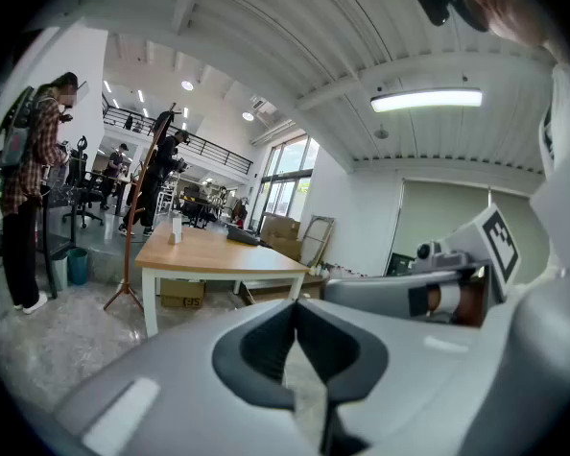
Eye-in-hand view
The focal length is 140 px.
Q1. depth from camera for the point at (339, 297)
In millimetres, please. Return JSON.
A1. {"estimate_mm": 96}

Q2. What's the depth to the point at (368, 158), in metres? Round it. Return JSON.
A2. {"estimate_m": 2.82}

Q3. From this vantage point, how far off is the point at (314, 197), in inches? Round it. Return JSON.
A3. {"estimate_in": 150}

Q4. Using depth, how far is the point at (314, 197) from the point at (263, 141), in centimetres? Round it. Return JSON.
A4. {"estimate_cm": 466}

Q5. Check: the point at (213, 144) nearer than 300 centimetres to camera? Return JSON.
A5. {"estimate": false}

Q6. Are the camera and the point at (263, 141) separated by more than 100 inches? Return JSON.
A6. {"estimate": true}

